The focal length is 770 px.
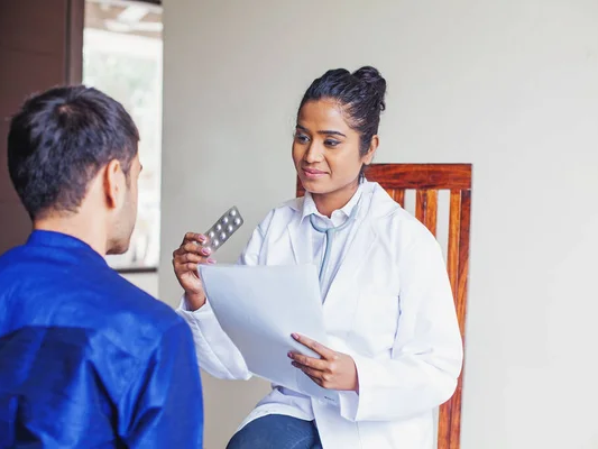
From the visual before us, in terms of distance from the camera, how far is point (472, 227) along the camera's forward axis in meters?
1.86

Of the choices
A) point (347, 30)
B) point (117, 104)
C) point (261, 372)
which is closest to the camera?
point (117, 104)

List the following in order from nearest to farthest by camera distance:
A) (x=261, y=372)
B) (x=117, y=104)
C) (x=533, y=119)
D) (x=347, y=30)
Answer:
(x=117, y=104) < (x=261, y=372) < (x=533, y=119) < (x=347, y=30)

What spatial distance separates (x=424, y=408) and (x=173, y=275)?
1440 mm

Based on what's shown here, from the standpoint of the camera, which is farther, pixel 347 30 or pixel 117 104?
pixel 347 30

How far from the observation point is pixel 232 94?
2431 mm

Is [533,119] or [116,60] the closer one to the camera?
[533,119]

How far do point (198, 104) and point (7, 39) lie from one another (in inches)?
71.3

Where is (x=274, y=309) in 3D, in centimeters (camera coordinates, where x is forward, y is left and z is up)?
(128, 4, -14)

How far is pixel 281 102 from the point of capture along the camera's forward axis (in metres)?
2.31

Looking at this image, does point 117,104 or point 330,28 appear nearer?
point 117,104

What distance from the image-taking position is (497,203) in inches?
71.9

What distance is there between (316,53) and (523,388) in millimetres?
1079

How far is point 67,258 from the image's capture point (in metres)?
0.92

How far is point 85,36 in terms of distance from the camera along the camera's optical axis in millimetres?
5289

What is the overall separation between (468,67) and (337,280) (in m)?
0.68

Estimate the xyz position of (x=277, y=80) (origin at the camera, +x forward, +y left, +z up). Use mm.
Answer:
(2313, 64, 435)

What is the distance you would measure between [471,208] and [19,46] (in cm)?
291

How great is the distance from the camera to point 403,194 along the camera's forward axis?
69.6 inches

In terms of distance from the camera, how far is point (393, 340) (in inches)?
59.0

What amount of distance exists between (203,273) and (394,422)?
18.2 inches

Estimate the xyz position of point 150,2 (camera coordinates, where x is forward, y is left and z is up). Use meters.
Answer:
(5.25, 1.01, 1.52)

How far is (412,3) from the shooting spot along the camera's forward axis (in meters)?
1.96
